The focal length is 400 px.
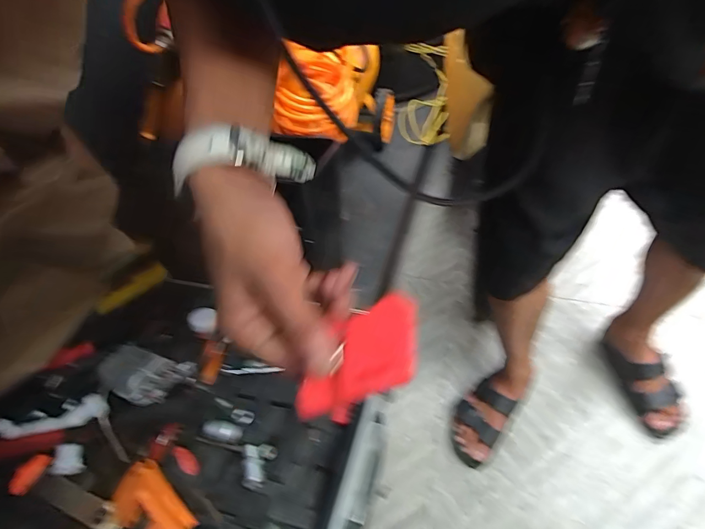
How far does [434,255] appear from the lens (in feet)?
3.810

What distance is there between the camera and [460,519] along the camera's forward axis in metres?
0.685

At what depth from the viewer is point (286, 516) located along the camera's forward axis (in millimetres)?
400

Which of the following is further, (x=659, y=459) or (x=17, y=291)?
(x=659, y=459)

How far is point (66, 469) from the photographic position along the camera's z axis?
17.14 inches

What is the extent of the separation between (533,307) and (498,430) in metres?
0.284

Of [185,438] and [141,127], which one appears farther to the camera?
[141,127]

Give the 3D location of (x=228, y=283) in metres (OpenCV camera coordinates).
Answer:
(-0.066, 0.010, 0.217)

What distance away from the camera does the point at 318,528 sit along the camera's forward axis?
379mm

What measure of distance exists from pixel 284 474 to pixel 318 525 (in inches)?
2.50

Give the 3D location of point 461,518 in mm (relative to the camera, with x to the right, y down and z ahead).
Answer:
(188, 436, 687)

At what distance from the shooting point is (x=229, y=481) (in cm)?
42.1

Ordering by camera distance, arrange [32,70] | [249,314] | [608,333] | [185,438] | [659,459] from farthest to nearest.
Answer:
1. [608,333]
2. [659,459]
3. [185,438]
4. [32,70]
5. [249,314]

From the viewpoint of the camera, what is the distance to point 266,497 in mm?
404

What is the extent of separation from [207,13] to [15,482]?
503mm

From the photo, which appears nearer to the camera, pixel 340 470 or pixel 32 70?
pixel 32 70

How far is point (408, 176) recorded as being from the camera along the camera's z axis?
109.4cm

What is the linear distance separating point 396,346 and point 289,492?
0.289m

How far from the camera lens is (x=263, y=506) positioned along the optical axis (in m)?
0.398

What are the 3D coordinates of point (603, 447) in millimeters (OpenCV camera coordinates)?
(468, 340, 737)

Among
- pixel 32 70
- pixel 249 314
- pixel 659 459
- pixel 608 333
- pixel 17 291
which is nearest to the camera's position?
pixel 249 314

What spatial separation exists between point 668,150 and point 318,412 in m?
0.496

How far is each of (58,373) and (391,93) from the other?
3.021 ft
